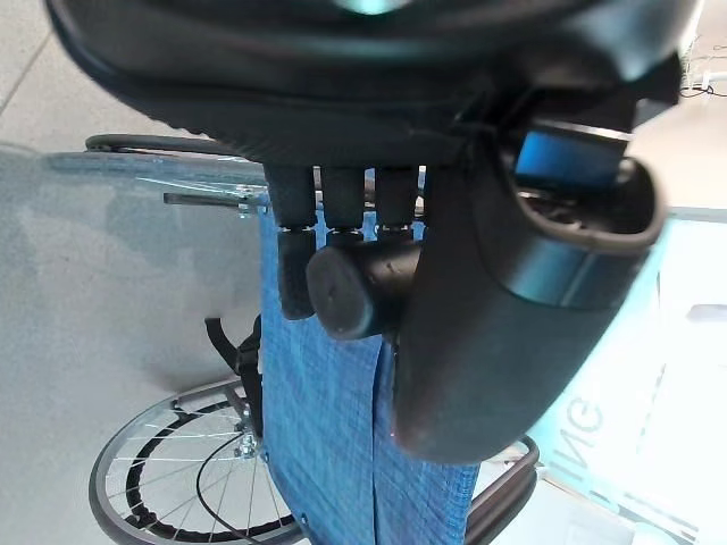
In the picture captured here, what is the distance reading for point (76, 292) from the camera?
642mm

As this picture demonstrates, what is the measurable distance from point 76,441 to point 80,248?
1.259 feet

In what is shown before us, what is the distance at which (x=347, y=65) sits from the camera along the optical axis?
0.044 m

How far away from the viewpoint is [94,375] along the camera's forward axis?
683 millimetres

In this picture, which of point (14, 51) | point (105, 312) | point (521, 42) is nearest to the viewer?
point (521, 42)

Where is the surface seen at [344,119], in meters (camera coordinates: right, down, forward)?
(-0.005, -0.024, 0.051)

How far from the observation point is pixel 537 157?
48 mm

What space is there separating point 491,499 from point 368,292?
0.611 meters

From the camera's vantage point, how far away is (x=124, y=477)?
1.974 ft

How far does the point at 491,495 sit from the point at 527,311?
63.2cm

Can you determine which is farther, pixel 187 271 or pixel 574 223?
pixel 187 271

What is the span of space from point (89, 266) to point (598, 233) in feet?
2.736

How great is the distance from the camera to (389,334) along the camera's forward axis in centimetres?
8.1

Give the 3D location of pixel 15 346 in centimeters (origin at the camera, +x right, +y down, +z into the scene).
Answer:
(-63.7, 11.1, 59.3)

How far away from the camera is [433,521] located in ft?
0.867

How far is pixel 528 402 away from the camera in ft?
0.191

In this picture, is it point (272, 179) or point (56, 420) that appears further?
point (56, 420)

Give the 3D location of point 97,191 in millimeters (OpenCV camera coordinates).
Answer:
(-523, -170, 636)

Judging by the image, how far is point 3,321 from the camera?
0.577 meters

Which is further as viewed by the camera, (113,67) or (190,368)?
(190,368)

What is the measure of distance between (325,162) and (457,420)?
0.054m

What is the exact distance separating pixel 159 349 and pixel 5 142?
17.54 inches

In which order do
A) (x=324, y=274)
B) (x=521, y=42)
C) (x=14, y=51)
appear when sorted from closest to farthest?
(x=521, y=42), (x=324, y=274), (x=14, y=51)
